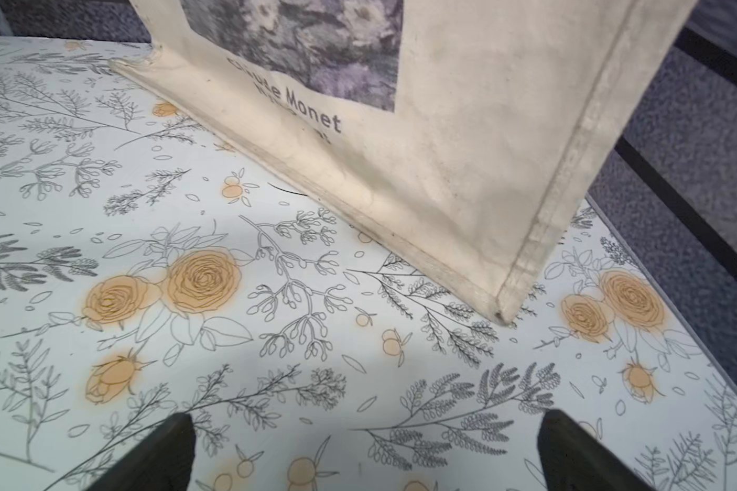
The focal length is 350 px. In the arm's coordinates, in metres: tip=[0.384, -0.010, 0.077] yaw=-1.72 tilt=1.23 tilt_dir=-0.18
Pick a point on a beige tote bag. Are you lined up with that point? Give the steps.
Beige tote bag: pixel (426, 77)
Where the gripper would land if it went straight down: (346, 483)
Offset right in the image ≈ 0.027 m
Offset up in the image ≈ 0.143 m
Image right, in the arm's axes = (cos(yaw), sin(yaw)) = (cos(-1.72), sin(-1.72)) = (-0.149, -0.989)
Image up, in the arm's axes = (-sin(yaw), cos(yaw)) = (0.989, -0.149)
Move = offset right × image right + offset up × image up = 0.027 × (-0.149, -0.989) + 0.143 × (0.989, -0.149) = (0.137, -0.048) m
Goal = tip + move = (0.384, -0.010) + (0.137, -0.048) = (0.521, -0.058) m
Distance to move = √(0.137² + (-0.048)²) = 0.145 m
Lined up (within 0.02 m)? 0.145 ≥ 0.02, so no
